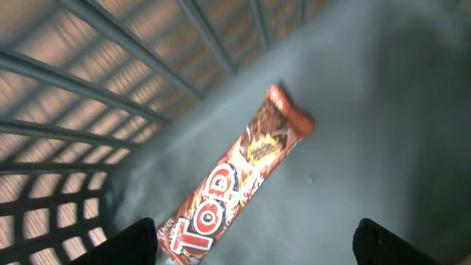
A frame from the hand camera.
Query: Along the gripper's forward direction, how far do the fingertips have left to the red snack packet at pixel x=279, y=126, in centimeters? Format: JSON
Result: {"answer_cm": 12.7}
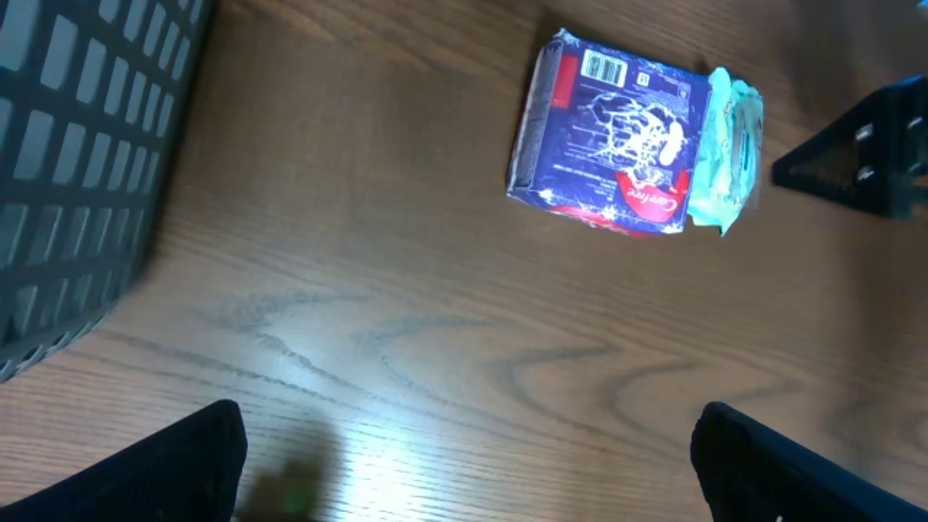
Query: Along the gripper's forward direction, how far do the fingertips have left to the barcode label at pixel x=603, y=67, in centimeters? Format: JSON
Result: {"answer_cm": 28.3}
